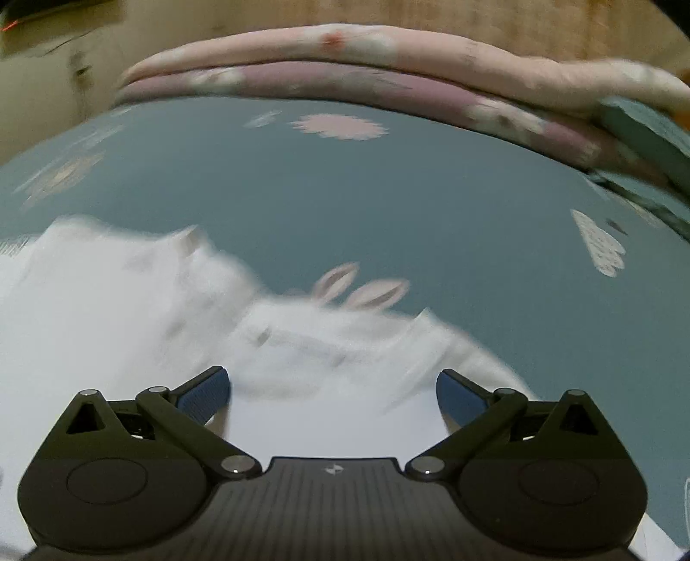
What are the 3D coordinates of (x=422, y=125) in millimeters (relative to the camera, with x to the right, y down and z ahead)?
(161, -314, 515)

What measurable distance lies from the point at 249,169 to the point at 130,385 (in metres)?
0.257

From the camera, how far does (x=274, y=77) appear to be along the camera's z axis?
0.654 meters

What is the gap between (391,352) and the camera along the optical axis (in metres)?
0.146

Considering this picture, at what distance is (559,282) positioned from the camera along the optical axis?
205mm

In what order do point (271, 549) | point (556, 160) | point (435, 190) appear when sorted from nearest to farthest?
point (271, 549) → point (435, 190) → point (556, 160)

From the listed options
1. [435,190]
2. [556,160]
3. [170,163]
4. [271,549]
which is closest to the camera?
[271,549]

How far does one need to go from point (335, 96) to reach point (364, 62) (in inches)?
4.28

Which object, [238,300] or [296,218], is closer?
[238,300]

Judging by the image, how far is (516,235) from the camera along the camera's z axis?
0.248 metres

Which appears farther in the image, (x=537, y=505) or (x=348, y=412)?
(x=348, y=412)

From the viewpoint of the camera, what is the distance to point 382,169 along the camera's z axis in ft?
1.071

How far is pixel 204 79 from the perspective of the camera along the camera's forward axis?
71.9cm

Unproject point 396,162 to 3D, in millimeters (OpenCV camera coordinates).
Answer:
(71, -156, 348)

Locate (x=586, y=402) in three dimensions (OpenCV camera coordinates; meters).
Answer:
(0.074, 0.032, 0.069)

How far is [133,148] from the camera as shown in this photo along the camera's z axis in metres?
0.404

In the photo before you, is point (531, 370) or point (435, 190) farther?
point (435, 190)

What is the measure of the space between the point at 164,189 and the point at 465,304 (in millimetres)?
297

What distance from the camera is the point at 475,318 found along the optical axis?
17.4 centimetres

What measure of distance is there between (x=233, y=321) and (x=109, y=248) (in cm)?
14.0

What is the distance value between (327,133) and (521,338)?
38.2cm

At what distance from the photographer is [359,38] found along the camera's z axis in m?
0.551
